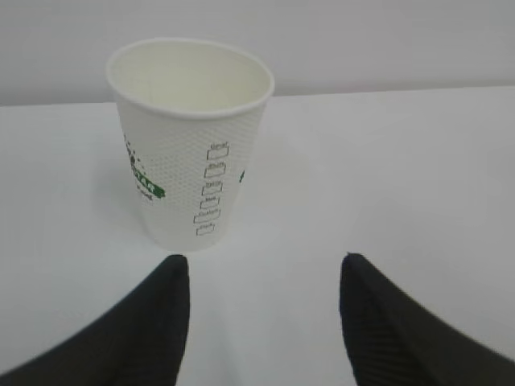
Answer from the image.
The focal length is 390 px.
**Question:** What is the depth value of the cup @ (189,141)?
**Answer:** 0.187 m.

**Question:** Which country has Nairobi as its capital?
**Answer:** Kenya

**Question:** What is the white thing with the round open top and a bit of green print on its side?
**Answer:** It's a disposable cup.

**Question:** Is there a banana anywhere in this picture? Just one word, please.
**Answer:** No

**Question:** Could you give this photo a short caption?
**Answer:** Gripper approaching a lone item on a white table

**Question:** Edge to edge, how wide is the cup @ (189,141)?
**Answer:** 0.073 m.

